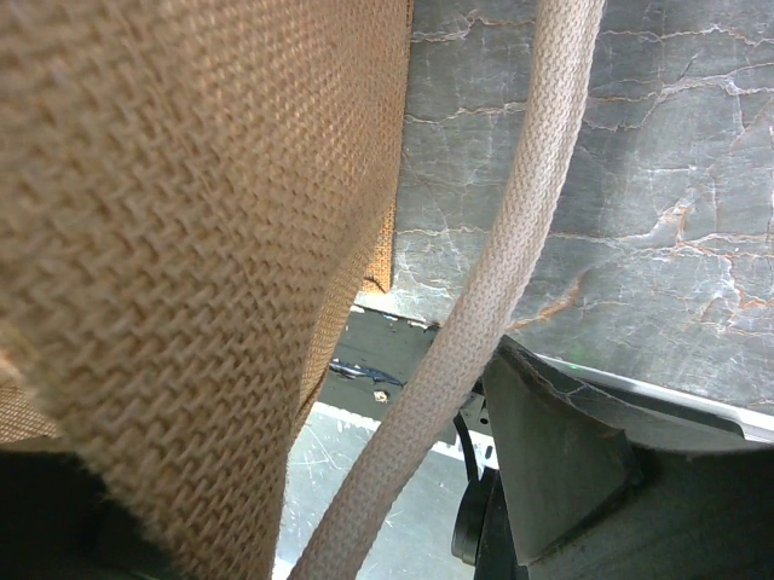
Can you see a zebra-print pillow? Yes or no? no
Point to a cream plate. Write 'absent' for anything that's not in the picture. absent
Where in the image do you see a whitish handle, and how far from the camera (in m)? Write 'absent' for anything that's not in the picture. (508, 242), 0.12 m
